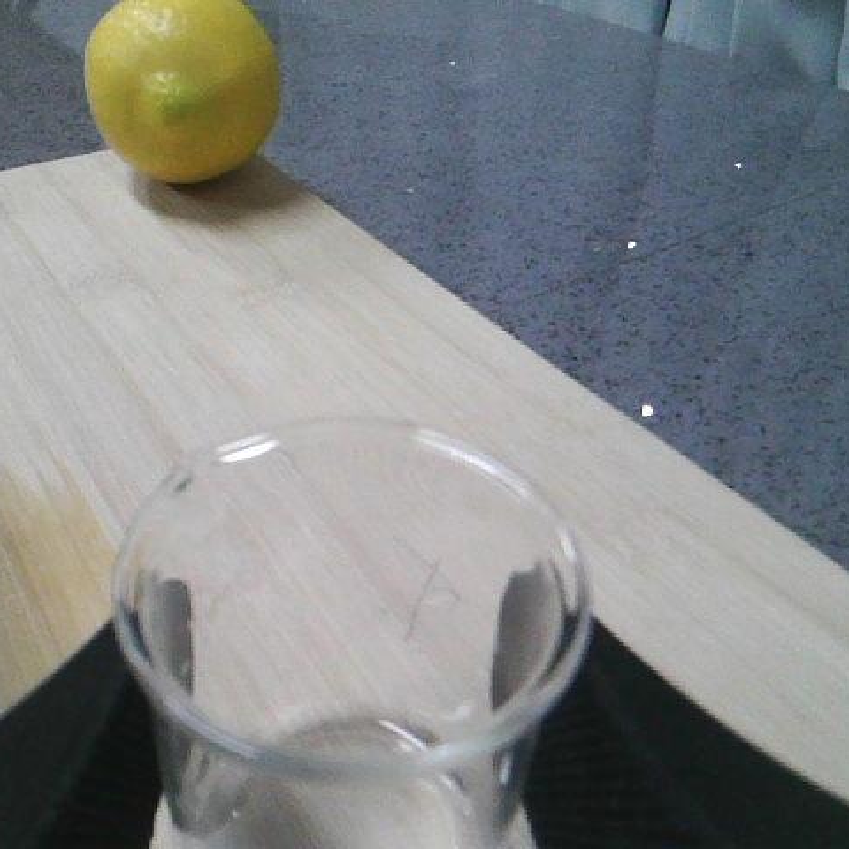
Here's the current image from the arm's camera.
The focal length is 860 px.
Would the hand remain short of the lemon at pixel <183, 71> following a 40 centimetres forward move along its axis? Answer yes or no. no
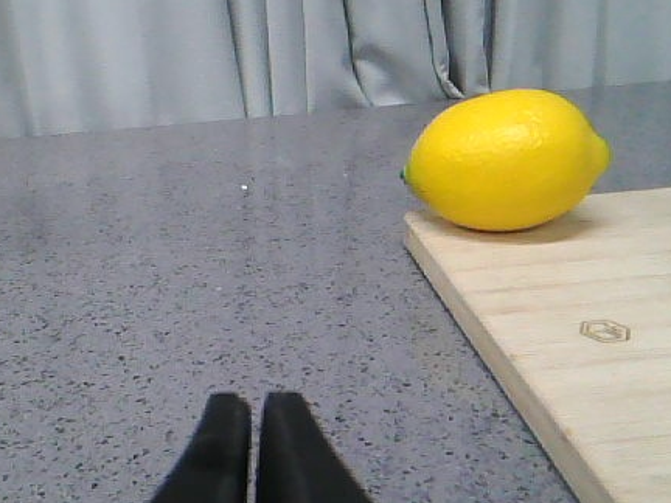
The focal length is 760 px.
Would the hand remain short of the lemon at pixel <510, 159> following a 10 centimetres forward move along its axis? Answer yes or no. yes
